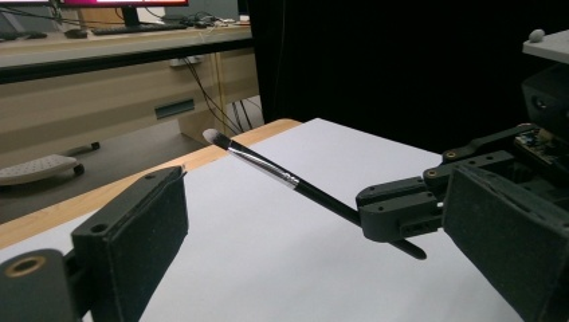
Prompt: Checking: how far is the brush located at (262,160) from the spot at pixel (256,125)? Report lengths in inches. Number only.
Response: 78.4

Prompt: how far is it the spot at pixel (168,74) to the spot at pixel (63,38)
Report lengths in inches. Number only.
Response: 16.8

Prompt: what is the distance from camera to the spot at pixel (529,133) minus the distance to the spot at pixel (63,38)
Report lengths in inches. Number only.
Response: -41.1

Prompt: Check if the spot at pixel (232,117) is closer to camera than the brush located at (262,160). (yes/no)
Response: No.

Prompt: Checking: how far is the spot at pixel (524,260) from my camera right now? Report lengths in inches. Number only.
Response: 2.6

